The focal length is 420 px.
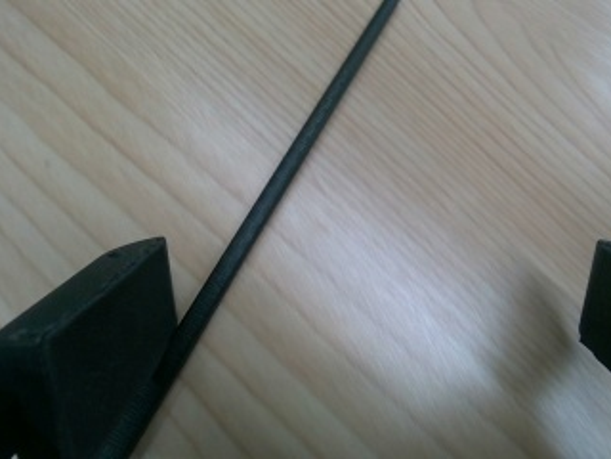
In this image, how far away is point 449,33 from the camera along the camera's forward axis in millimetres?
125

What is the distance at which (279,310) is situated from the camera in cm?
9.8

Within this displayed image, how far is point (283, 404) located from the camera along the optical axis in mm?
91

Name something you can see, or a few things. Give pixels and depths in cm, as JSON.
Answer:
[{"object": "rod", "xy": [279, 192], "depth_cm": 10.8}]

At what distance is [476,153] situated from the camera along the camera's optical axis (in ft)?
0.36

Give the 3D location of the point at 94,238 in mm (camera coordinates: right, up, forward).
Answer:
(-51, -2, 105)

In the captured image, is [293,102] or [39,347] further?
[293,102]

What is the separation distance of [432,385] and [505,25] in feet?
0.37

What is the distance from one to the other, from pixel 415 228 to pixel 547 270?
0.04 meters

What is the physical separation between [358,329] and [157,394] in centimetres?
4.6

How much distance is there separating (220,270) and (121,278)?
0.03 meters

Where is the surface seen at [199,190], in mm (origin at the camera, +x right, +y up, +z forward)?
(-27, 10, 109)

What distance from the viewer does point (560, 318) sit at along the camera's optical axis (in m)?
0.10

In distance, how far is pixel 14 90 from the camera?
0.12 m

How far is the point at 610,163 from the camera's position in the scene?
0.11 metres

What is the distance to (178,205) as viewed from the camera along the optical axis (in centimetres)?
10.8

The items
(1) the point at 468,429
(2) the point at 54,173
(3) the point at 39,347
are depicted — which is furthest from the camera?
(2) the point at 54,173

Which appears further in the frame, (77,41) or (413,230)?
(77,41)
